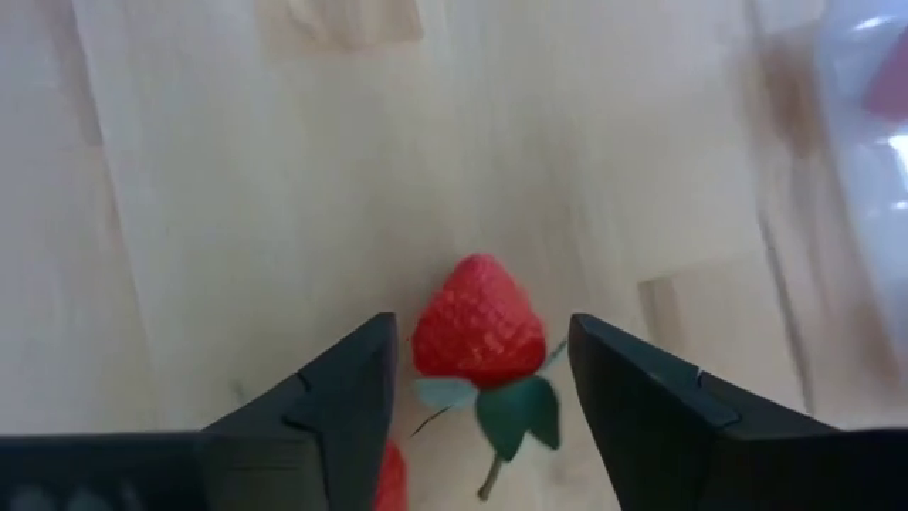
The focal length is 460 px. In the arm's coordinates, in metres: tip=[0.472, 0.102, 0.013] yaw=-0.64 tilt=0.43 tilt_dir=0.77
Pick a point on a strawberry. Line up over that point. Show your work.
Strawberry: at (478, 334)
Spot straight below the gripper: (496, 335)
Gap right in the image ≈ -0.006 m
Gap up in the image ≈ 0.001 m
Image right, in the arm's axes = (cos(yaw), sin(yaw)) = (cos(-0.64), sin(-0.64)) = (0.802, -0.597)
Image up, in the arm's axes = (-sin(yaw), cos(yaw)) = (0.597, 0.802)
Move = gap right × image right + gap up × image up = -0.006 × (0.802, -0.597) + 0.001 × (0.597, 0.802) = (-0.004, 0.004) m
New position = tip + move = (0.472, 0.102) + (-0.004, 0.004) = (0.468, 0.106) m
Distance to move = √((-0.004)² + 0.004²) = 0.006 m
Already lined up (within 0.02 m)? 0.006 < 0.02, so yes
